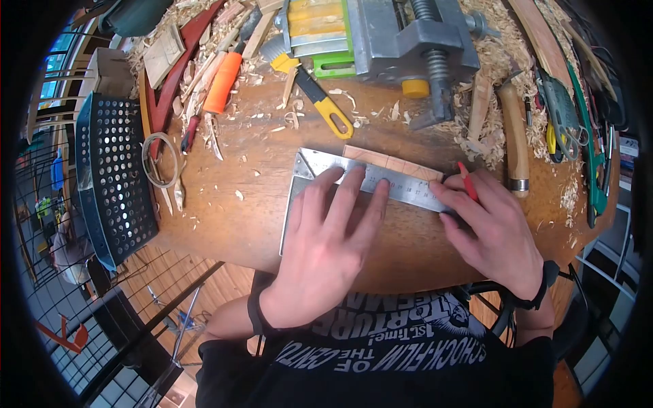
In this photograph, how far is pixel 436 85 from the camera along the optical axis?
8.6cm

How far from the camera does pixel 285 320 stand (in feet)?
0.60

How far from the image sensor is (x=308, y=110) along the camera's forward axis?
207 millimetres

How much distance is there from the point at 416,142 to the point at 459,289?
286 millimetres

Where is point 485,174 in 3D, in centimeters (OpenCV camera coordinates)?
(14.6, -2.9, 15.6)

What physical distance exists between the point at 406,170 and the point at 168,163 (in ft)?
1.10

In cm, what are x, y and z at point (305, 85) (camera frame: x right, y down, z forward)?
(-2.7, -13.0, 19.7)

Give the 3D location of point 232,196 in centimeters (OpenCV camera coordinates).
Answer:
(-12.6, -1.2, 24.6)

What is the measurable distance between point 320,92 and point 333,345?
0.945 feet

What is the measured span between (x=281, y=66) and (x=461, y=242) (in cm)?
26.7

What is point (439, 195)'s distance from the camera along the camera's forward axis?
0.592 feet

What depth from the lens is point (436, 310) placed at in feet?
0.73

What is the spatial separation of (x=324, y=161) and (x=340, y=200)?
0.07 meters

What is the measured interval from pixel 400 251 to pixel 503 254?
0.13 meters

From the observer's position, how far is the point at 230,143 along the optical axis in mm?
228

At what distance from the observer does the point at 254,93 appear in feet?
0.68

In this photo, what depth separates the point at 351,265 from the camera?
156 millimetres

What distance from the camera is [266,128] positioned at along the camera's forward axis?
0.717 feet
